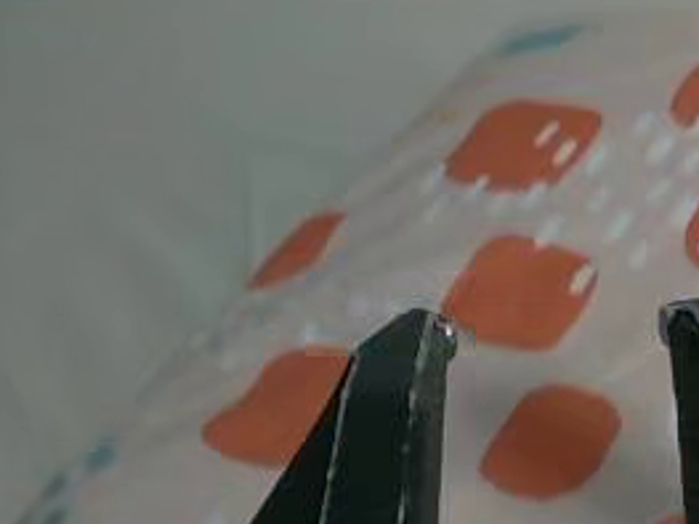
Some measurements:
Query: Along the viewing direction, how far away is point x=259, y=456? Roughly is fine. Tell me briefly.
Result: I'd estimate 0.38 m.
Query: Give me the range from the camera to point x=176, y=51. Roughly is fine. Tell me briefly.
Result: Looks like 0.85 m.
Query: Depth of point x=399, y=11 from the viewer? Roughly is fine. Tell me briefly.
Result: That's 0.86 m.
